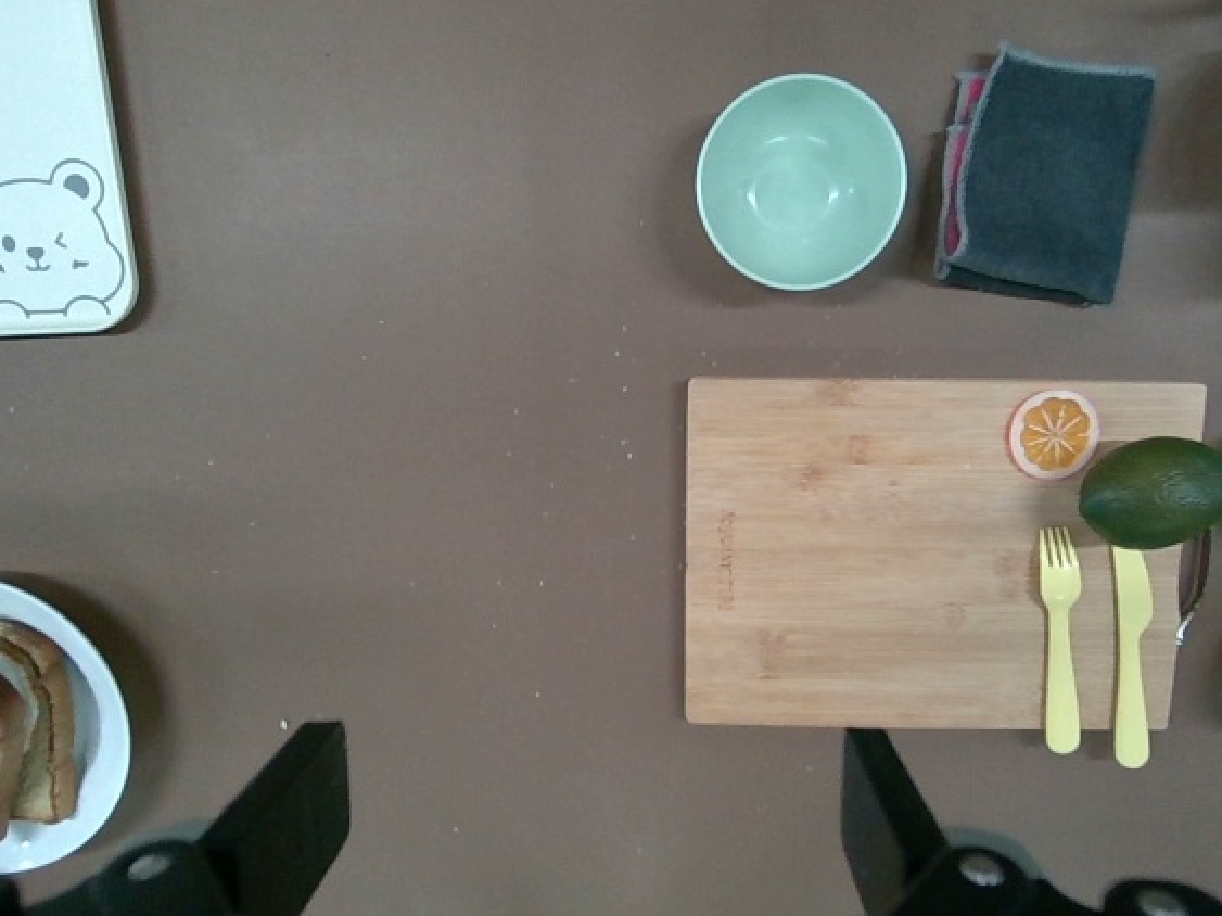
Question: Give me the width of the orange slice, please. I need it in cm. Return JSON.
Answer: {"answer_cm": 5.7}

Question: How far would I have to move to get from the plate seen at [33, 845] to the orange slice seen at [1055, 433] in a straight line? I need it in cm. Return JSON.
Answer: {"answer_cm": 76.7}

